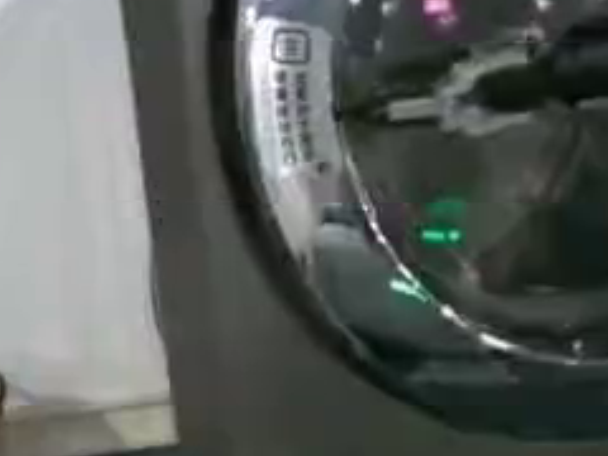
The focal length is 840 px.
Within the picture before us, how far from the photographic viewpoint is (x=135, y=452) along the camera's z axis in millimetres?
1300

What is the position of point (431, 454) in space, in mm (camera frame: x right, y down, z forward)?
(97, 173, 627)

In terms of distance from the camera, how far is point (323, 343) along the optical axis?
59.4cm

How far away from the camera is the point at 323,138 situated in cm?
56.5

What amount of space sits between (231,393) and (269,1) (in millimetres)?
271

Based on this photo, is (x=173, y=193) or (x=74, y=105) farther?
(x=74, y=105)

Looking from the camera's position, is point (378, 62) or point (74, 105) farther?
point (74, 105)

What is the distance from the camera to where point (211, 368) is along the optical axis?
59.8 cm

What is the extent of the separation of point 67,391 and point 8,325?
0.135 metres

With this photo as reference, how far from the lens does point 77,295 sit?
4.090 feet

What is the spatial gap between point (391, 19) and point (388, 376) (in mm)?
250

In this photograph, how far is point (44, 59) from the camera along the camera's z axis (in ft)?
3.911

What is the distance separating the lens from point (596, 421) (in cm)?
58.1

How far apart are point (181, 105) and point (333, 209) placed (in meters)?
0.129

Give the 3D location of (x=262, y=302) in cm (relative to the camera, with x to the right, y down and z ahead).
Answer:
(-3.0, 5.5, 60.1)

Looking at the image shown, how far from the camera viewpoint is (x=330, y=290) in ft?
1.868
